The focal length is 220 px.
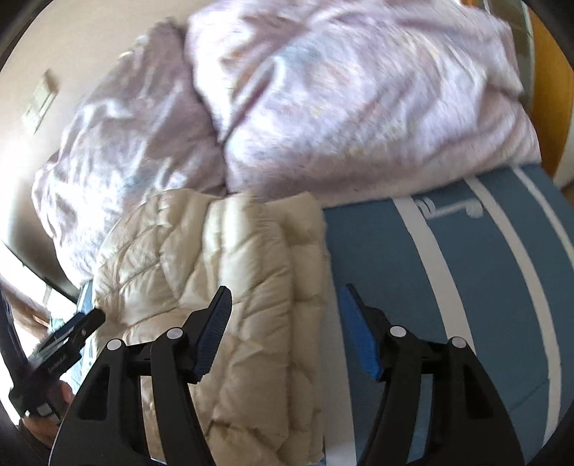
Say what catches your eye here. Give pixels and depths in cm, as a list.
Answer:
- blue striped bedsheet (466, 286): 16.3 cm

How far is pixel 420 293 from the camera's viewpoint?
0.609 feet

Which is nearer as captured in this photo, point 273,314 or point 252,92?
point 273,314

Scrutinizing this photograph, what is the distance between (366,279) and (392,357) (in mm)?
166

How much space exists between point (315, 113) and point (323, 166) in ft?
0.22

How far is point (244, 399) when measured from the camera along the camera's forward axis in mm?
101

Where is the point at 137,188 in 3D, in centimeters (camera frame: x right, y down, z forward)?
(-24.0, -7.0, 29.5)

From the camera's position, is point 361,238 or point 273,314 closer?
point 273,314

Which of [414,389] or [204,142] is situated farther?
[204,142]

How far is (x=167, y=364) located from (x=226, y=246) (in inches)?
4.22

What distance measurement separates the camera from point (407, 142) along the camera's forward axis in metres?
0.22

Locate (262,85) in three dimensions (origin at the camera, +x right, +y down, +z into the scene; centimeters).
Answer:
(-2.6, -16.5, 20.8)

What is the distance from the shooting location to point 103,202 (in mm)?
301

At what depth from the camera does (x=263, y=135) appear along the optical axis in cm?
25.6

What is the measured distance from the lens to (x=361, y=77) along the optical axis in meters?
0.18

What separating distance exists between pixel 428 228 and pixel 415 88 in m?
0.17

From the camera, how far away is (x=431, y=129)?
7.83 inches

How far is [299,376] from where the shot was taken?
0.402 ft
